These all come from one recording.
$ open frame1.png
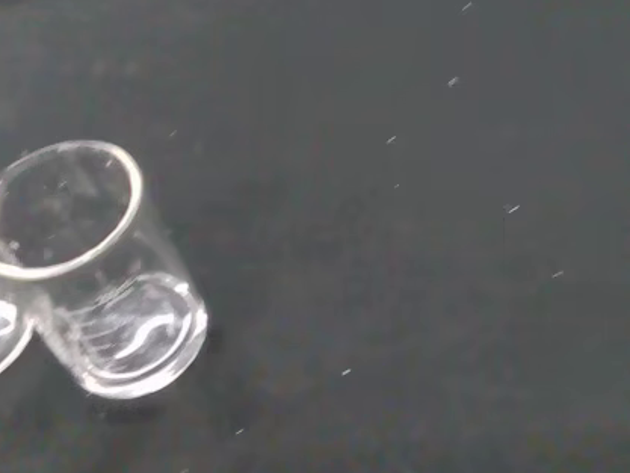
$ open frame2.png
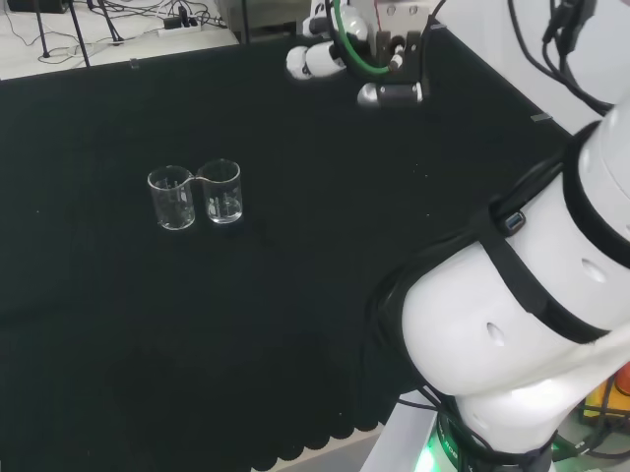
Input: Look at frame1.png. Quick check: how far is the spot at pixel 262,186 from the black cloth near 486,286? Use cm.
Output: 13.0 centimeters
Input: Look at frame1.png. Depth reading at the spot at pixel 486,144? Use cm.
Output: 46.1 centimeters
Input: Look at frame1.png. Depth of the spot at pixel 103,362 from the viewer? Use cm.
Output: 38.3 centimeters
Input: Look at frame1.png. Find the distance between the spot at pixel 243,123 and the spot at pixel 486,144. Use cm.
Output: 13.4 centimeters
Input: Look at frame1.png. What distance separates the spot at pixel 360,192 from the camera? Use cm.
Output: 45.6 centimeters
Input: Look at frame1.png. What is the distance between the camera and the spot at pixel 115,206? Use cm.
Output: 38.5 centimeters
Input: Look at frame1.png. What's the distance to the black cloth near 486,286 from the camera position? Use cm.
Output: 40.7 centimeters
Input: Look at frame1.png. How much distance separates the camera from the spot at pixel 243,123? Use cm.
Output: 50.4 centimeters
